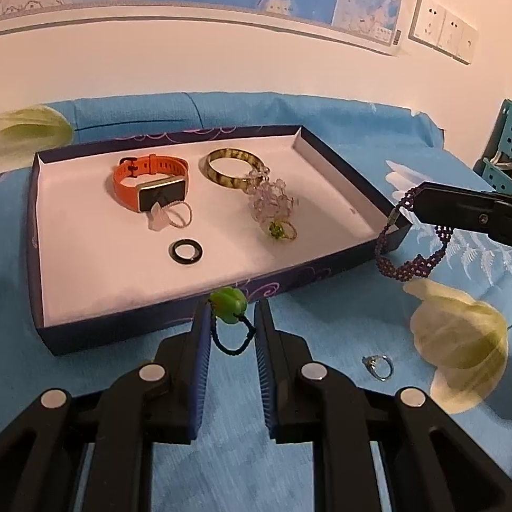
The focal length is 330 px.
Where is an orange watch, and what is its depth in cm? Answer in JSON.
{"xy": [164, 191], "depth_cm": 25.3}
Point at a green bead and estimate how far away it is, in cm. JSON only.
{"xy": [228, 303], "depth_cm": 12.3}
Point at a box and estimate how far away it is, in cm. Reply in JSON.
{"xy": [105, 281], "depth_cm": 20.3}
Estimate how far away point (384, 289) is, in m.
0.24
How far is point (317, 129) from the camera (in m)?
0.45
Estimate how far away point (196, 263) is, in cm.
22.8
